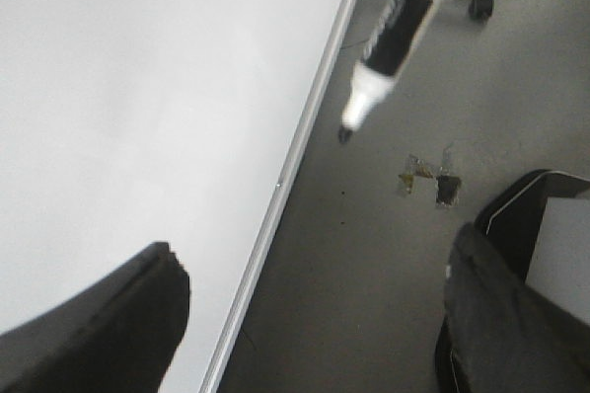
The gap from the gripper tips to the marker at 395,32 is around 91 mm.
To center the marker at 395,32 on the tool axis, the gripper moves 27 mm to the right and 58 mm up.
